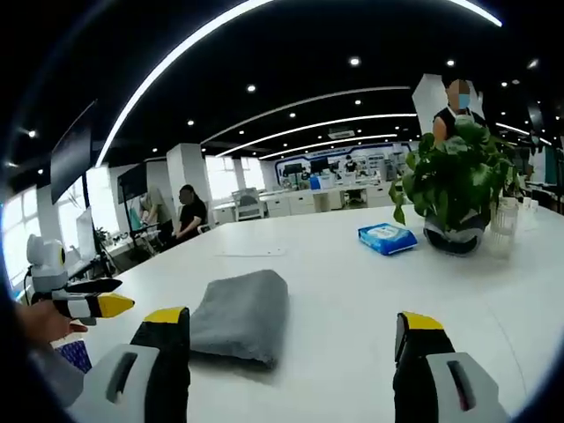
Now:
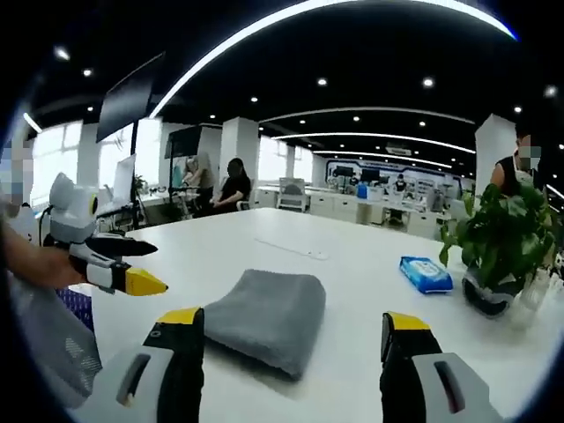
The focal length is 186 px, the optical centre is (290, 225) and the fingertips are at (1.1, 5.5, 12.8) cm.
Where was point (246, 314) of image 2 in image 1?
[214, 319]
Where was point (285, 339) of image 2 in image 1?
[252, 331]
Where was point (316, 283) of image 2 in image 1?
[274, 275]
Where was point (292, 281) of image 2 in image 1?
[251, 280]
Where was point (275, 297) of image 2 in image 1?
[238, 297]
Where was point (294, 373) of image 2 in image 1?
[268, 360]
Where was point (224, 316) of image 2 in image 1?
[195, 327]
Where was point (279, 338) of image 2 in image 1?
[247, 332]
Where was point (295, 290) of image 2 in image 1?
[255, 286]
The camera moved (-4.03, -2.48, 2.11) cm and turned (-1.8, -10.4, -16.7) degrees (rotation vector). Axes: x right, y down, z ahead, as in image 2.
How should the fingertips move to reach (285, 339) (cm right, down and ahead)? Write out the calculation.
Match in image 1: (252, 331)
Lens distortion: too large to triangulate
Estimated depth ≈ 19.4 cm
Right of the camera ≈ -0.6 cm
Down from the camera ≈ 13.8 cm
Offset = (right, down, depth) − fingertips = (-0.6, 13.8, 19.4) − (1.1, 5.5, 12.8) = (-1.7, 8.3, 6.6) cm
Between the fingers? no
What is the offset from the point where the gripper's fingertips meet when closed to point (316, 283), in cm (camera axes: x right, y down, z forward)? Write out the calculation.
Match in image 1: (274, 275)
Lens distortion: too large to triangulate
Estimated depth ≈ 31.8 cm
Right of the camera ≈ 4.6 cm
Down from the camera ≈ 10.3 cm
Offset = (right, down, depth) − fingertips = (4.6, 10.3, 31.8) − (1.1, 5.5, 12.8) = (3.5, 4.8, 19.0) cm
Between the fingers? no
